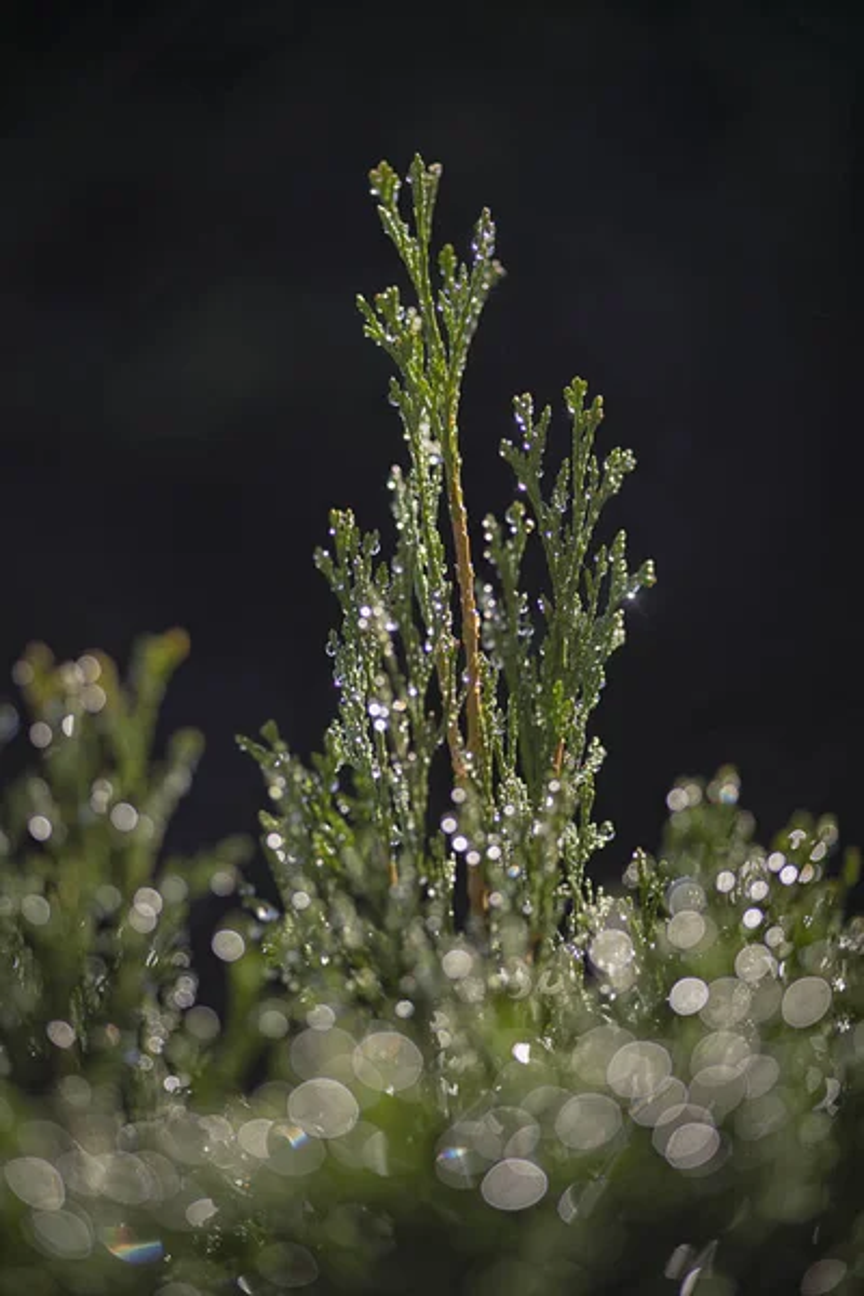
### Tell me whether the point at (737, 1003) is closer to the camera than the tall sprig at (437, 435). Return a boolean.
true

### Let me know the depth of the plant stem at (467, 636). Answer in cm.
The depth is 25.5cm.

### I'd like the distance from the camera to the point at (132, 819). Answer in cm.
It's about 20.1cm away.

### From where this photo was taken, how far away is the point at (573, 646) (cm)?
It's about 25.3cm away.

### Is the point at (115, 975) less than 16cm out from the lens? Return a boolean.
false

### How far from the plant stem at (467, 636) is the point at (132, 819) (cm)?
Close to 6.8cm.

